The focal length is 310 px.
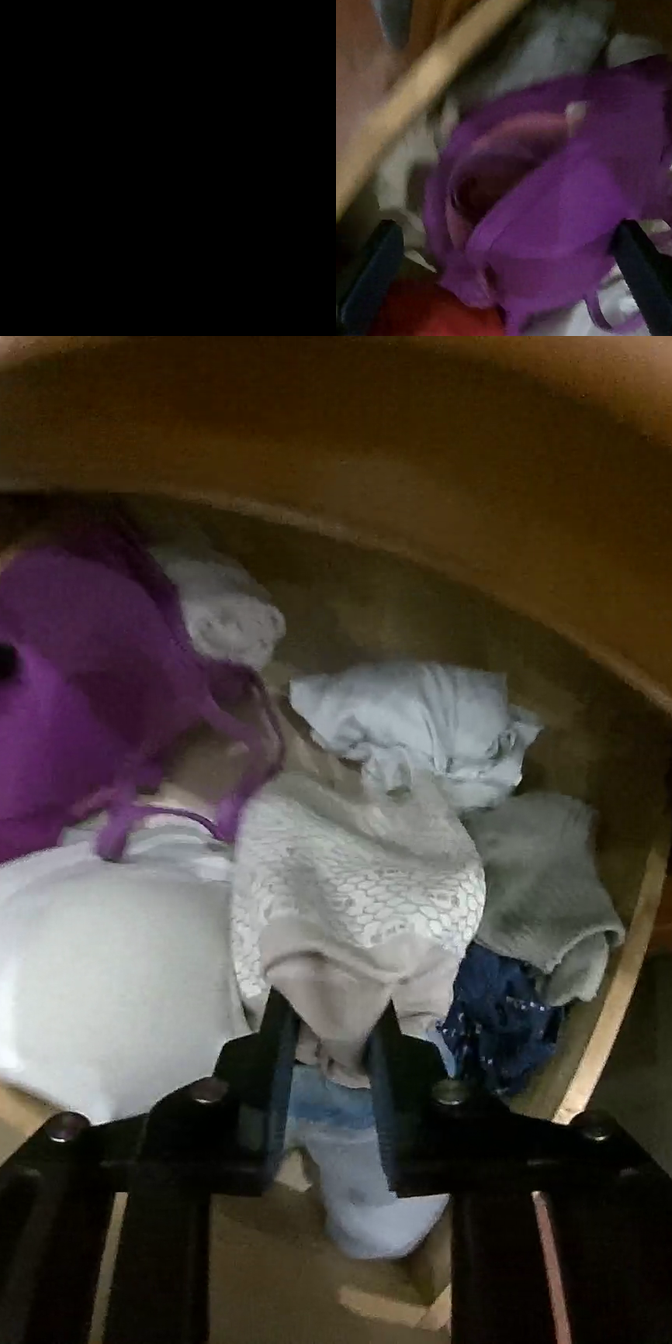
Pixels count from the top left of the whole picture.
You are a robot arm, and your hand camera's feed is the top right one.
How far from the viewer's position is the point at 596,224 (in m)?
0.103

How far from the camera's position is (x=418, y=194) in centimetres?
15.0

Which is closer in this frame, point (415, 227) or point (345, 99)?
point (415, 227)

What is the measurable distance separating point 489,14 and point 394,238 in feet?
0.272

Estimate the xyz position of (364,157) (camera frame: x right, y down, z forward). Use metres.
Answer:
(-0.039, -0.003, 0.080)

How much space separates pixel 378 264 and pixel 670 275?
0.088 metres

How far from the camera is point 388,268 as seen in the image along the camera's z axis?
9.5 cm

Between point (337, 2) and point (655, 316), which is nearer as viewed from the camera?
point (655, 316)

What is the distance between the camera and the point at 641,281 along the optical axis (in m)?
0.086

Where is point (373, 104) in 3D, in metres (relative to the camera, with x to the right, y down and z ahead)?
(-0.174, -0.082, 0.377)

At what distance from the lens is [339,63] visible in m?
0.361

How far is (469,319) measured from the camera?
11.6 cm

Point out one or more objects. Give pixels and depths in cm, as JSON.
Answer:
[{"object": "wooden drawer", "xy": [430, 71], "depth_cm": 8.7}]

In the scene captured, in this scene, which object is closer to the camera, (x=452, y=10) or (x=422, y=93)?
(x=422, y=93)

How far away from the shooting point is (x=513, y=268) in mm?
106

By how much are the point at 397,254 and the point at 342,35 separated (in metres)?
0.383

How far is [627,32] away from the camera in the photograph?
0.159 m
